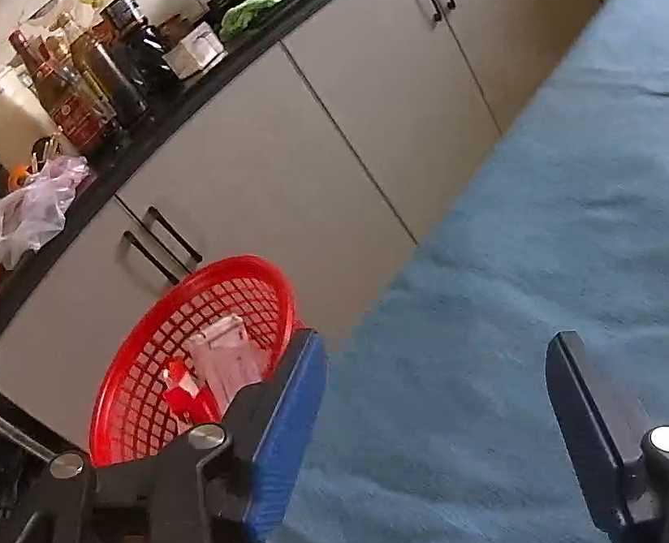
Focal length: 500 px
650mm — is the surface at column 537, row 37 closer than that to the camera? Nope.
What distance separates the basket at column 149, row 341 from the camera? 415mm.
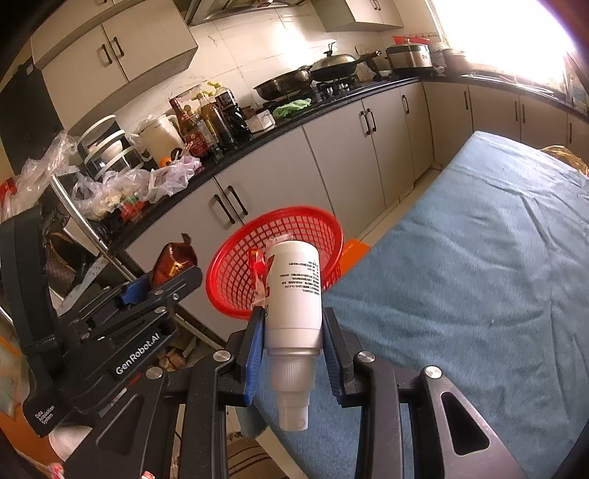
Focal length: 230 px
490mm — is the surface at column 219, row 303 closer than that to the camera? Yep.
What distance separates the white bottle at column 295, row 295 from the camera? 108mm.
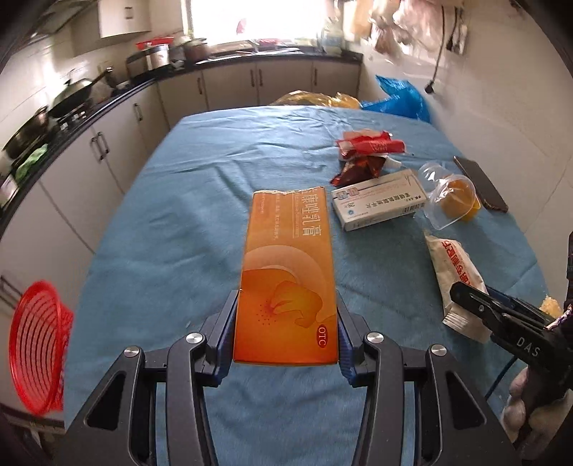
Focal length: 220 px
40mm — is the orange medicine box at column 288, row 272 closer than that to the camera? Nope.
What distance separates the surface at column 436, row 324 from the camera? 160mm.
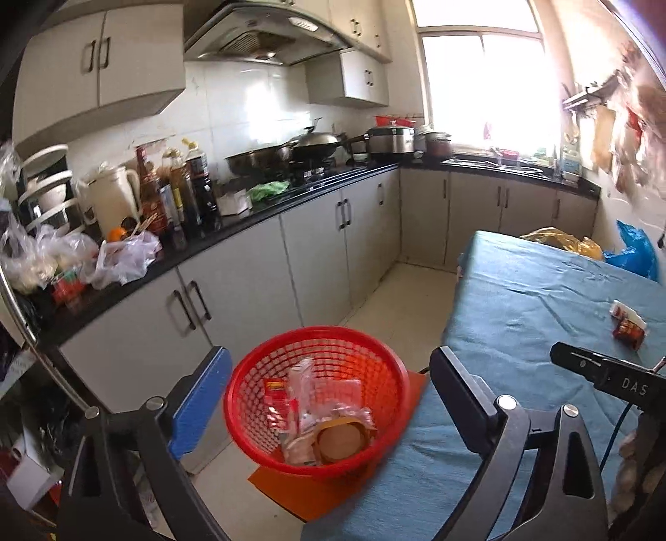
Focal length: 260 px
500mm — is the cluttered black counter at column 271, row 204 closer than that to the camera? Nope.
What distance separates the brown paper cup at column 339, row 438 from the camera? 267mm.
